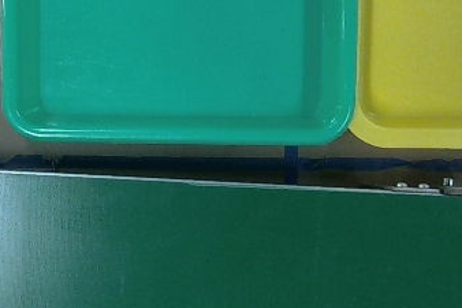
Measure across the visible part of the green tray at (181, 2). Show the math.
Real size ~ 24.9 cm
Opposite edges: (3, 6), (357, 6)
Size in the image = 357 - 3 = 354 px
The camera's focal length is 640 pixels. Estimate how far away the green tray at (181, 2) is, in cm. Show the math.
Distance from the camera = focal length * real size / size in the image = 640 * 24.9 / 354 = 45.0 cm
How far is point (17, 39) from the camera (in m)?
0.455
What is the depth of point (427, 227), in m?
0.416
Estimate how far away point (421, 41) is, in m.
0.473
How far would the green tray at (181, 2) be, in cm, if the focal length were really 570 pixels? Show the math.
Distance from the camera = focal length * real size / size in the image = 570 * 24.9 / 354 = 40.1 cm
